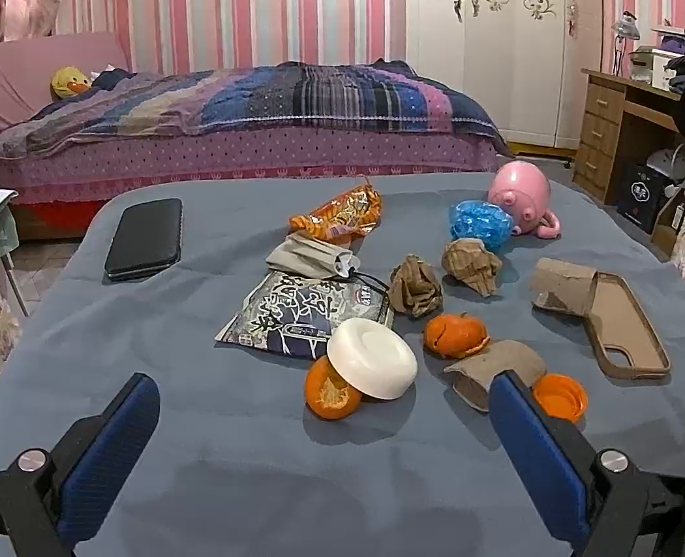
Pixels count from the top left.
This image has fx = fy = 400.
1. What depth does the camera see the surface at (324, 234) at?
385 mm.
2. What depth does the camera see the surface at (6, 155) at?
1139 mm.
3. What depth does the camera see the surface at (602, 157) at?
1924 mm.
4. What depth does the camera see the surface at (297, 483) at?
200 mm.
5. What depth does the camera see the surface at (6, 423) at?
200 mm.
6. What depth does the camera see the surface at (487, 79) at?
2394 mm.
